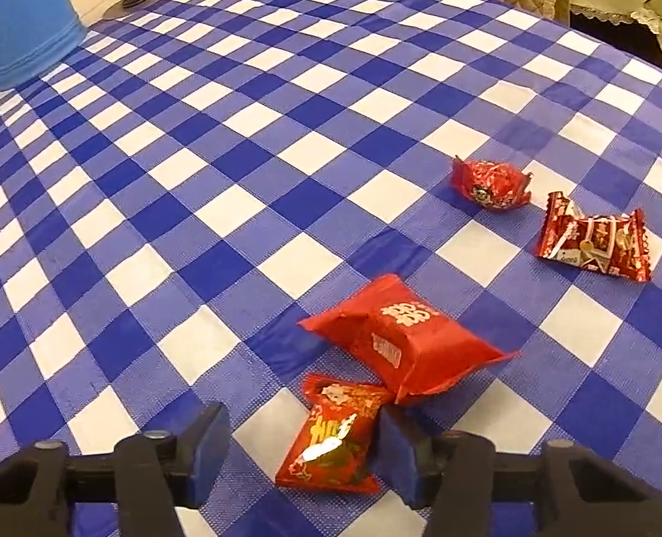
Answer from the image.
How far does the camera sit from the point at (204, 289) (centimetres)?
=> 21.6
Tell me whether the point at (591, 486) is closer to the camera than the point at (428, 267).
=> yes
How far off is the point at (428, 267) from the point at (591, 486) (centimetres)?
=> 13.6
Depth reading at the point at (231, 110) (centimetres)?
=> 30.3
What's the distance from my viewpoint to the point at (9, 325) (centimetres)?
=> 22.1
